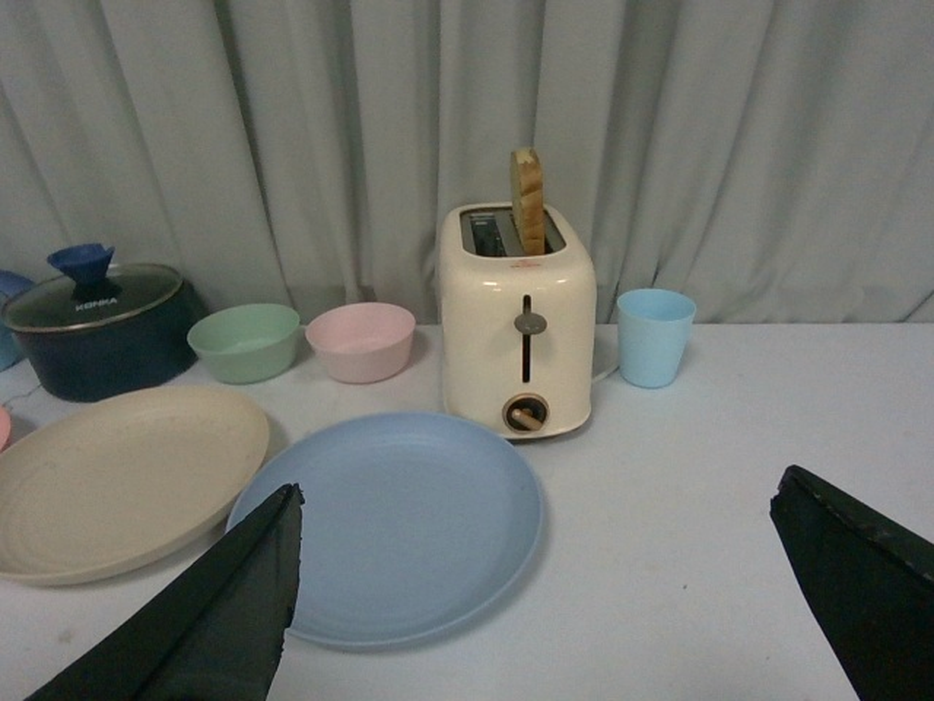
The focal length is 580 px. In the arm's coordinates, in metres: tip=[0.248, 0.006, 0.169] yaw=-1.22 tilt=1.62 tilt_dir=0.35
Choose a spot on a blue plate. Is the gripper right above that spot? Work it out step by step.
Blue plate: pixel (396, 526)
Where the gripper would land: below the picture
Gap right in the picture ≈ -0.069 m
Gap up in the picture ≈ 0.246 m
Picture right, in the arm's axes = (cos(yaw), sin(yaw)) = (cos(-1.22), sin(-1.22)) = (0.344, -0.939)
Picture up, in the arm's axes = (-sin(yaw), cos(yaw)) = (0.939, 0.344)
Move = gap right * picture right + gap up * picture up = -0.069 * (0.344, -0.939) + 0.246 * (0.939, 0.344) = (0.207, 0.149) m
New position = tip + move = (0.248, 0.006) + (0.207, 0.149) = (0.455, 0.155) m
Length of the move = sqrt(0.207^2 + 0.149^2) = 0.255 m
Lined up (within 0.02 m)? 0.255 >= 0.02, so no
